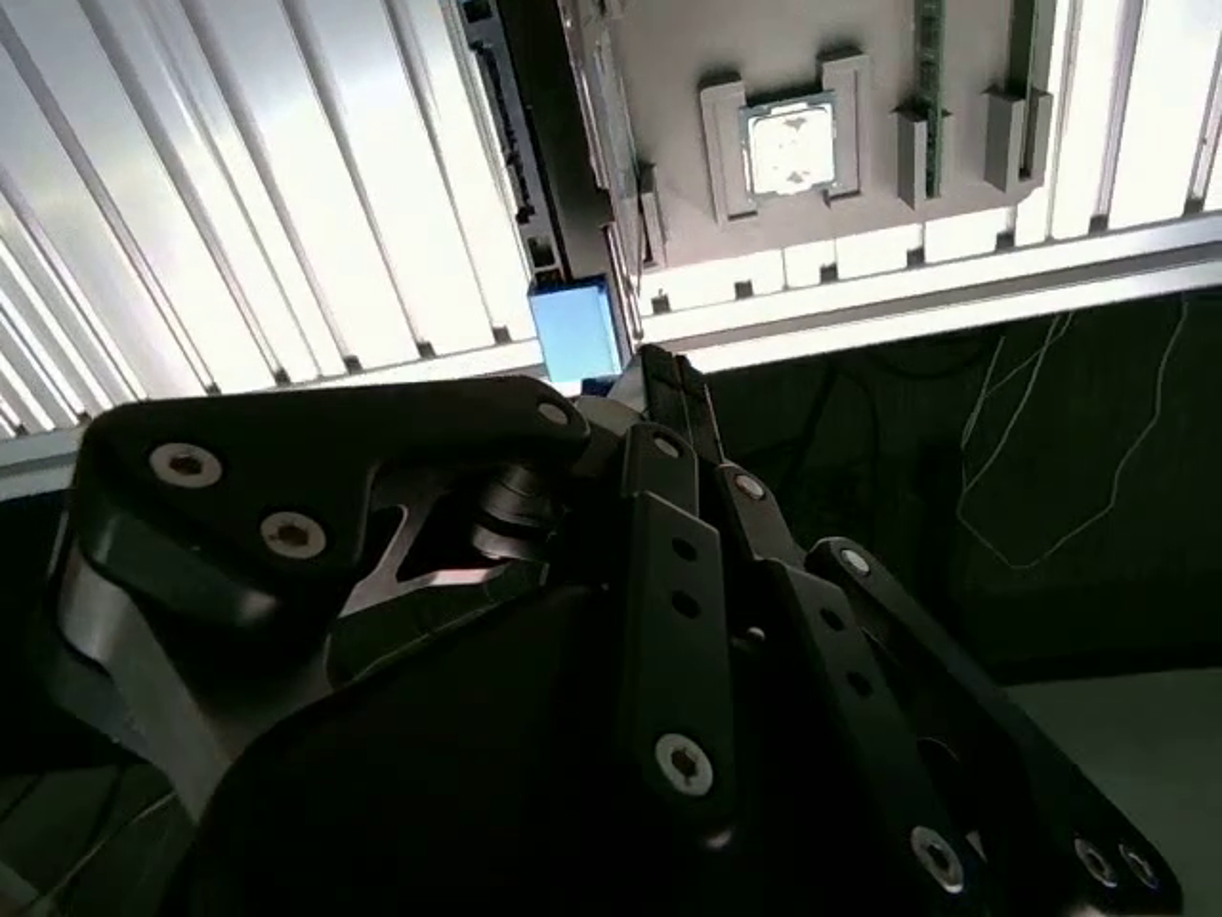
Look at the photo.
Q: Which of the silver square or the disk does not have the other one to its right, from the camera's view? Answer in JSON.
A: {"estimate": "the silver square"}
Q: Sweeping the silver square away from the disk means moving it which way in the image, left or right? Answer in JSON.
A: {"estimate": "right"}
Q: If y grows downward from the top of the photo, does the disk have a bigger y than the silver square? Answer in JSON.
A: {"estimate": "yes"}
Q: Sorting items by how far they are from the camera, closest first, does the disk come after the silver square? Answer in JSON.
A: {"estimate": "no"}
